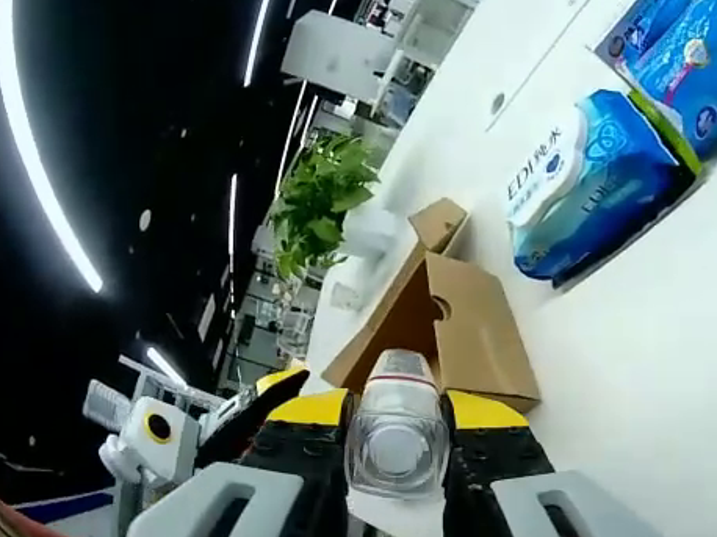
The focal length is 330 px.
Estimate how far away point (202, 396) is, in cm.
180.1
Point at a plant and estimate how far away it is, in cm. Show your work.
Position in the image: (327, 182)
Opposite edges: (282, 187), (343, 220)
Size in pixels = √((343 - 282)² + (220 - 187)²) = 69 px
Physical size ≈ 16.4 cm
Depth = focal length · physical size / size in pixels = 330 · 16.4 / 69 = 78.4 cm
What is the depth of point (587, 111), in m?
0.195
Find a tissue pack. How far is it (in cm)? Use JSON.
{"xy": [600, 174], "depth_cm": 18.0}
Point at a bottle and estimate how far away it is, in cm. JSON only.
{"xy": [398, 436], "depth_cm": 8.6}
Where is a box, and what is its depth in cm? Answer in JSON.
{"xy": [443, 307], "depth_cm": 27.2}
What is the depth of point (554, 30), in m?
0.369
